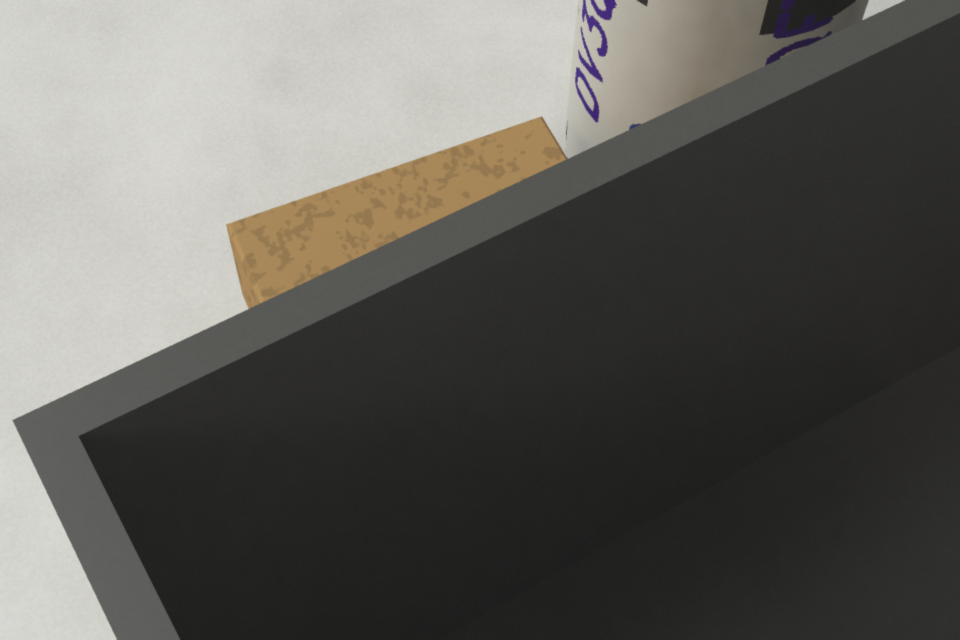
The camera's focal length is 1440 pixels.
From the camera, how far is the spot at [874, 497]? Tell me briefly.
About 26.8 cm.
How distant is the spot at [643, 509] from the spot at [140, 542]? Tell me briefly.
11.5 cm
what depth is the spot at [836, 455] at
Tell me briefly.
Roughly 27.3 cm.
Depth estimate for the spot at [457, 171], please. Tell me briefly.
27.8 cm from the camera.
